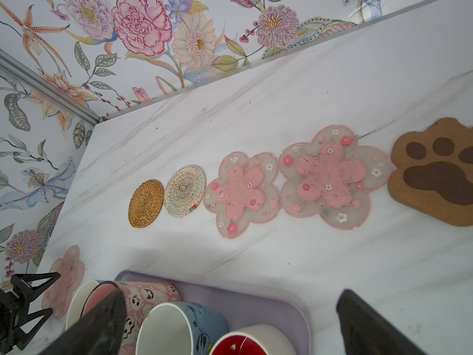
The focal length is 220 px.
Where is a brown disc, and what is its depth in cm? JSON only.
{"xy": [148, 196], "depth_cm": 49.8}
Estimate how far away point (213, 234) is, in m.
0.380
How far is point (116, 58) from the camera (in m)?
0.592
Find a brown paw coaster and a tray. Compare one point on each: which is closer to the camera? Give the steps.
Brown paw coaster: at (458, 170), depth ≈ 24.8 cm
Tray: at (244, 309), depth ≈ 30.2 cm
Comparison: 24.8 < 30.2
Closer to the camera: brown paw coaster
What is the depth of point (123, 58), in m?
0.589
